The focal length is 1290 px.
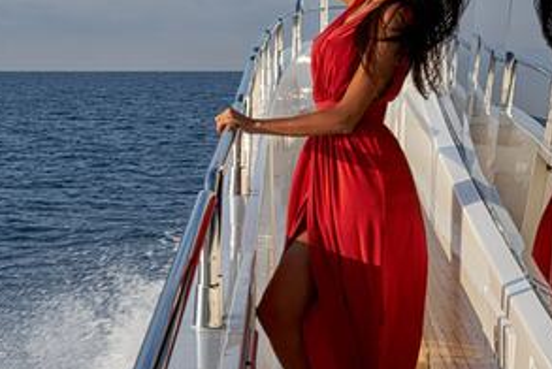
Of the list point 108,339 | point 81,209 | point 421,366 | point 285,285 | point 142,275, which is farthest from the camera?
point 81,209

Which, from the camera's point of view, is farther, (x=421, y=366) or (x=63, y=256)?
(x=63, y=256)

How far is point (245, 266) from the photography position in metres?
2.69

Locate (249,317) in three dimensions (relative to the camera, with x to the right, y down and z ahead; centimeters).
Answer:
(-5, 24, 237)

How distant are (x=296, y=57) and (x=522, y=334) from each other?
186 inches

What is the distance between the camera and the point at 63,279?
24834mm

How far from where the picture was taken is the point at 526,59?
259cm

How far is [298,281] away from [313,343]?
13 centimetres

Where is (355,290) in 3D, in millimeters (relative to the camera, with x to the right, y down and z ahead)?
(148, 200, 2453)

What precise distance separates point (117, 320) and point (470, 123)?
13.4 metres

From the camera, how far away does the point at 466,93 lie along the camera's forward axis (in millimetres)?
3676

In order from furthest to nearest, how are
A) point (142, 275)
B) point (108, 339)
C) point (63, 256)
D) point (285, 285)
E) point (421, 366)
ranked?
1. point (63, 256)
2. point (142, 275)
3. point (108, 339)
4. point (421, 366)
5. point (285, 285)

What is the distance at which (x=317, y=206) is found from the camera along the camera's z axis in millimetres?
2438

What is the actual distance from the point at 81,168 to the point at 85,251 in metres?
13.1

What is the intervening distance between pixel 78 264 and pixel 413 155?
73.0ft

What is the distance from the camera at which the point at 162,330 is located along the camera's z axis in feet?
3.91

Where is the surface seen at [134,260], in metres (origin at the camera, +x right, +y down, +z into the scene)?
(-2.74, 1.47, 24.99)

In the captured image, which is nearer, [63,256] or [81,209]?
[63,256]

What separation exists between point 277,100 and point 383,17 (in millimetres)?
3394

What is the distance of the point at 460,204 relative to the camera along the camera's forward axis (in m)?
3.30

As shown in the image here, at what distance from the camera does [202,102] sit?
69.8 m

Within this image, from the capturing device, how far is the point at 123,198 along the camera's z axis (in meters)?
33.5
